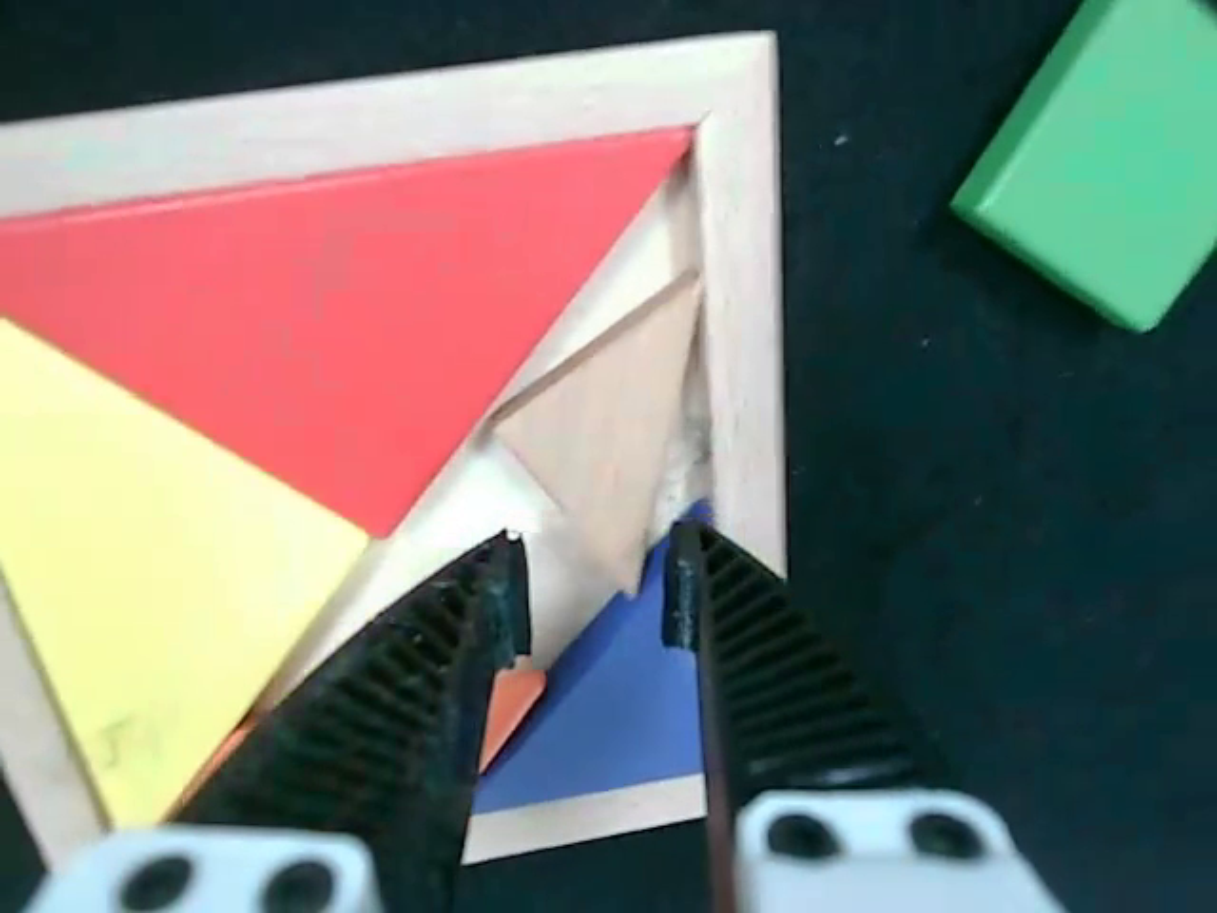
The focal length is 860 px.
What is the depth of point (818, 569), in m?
0.147
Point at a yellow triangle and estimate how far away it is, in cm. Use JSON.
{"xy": [166, 569], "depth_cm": 12.4}
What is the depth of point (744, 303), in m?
0.122
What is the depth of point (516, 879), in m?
0.159
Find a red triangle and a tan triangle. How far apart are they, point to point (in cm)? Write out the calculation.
Red triangle: pixel (335, 322), depth ≈ 11.3 cm
Tan triangle: pixel (590, 428), depth ≈ 12.6 cm
Difference in the image plane ≈ 3.6 cm
Depth difference = 12.6 - 11.3 = 1.3 cm
Distance = √(difference in the image plane² + depth difference²) = √(3.6² + 1.3²) = 3.8 cm
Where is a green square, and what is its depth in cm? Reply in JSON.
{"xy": [1092, 185], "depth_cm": 12.0}
